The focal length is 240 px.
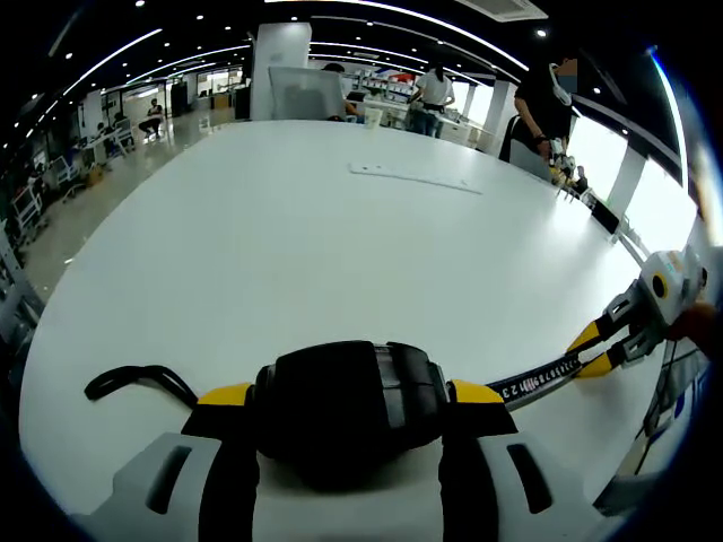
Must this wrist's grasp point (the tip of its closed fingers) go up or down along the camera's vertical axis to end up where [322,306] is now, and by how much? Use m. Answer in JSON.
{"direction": "up", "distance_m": 0.032}

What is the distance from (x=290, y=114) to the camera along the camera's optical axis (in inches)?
34.58

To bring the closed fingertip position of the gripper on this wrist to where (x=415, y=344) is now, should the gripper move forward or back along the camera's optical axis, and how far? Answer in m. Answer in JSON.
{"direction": "forward", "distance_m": 0.066}

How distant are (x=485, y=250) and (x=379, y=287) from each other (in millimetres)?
186

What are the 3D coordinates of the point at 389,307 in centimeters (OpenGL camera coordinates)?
(2.8, -2.9, -20.6)

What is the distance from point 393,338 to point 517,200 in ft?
1.970

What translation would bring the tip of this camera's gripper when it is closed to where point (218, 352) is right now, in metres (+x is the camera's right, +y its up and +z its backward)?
(-0.105, 0.001, -0.033)

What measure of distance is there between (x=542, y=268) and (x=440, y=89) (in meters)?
2.641

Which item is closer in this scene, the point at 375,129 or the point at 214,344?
the point at 214,344

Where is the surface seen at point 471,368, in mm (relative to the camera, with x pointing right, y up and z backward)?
(95, -78, -170)

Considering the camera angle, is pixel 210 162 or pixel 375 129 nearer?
pixel 210 162

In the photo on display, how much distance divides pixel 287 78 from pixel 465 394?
1.219m

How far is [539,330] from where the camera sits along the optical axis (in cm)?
20.8

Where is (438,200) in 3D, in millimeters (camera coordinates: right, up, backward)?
(146, 132, -392)

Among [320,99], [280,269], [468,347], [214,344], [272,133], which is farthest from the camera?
[320,99]

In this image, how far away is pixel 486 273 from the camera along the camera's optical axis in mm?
262

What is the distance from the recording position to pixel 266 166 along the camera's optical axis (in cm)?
39.9

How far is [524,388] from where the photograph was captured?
0.148 m

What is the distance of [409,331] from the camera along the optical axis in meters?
0.191

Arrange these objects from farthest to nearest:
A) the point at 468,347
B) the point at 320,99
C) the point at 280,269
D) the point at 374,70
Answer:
the point at 374,70
the point at 320,99
the point at 280,269
the point at 468,347

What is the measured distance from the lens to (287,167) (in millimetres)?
403

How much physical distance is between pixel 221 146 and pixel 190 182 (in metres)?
0.256

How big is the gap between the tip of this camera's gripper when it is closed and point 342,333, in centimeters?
6.8

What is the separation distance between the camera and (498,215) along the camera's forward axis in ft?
1.346

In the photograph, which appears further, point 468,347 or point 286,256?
point 286,256

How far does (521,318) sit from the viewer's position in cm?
21.7

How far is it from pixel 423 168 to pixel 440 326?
44.4cm
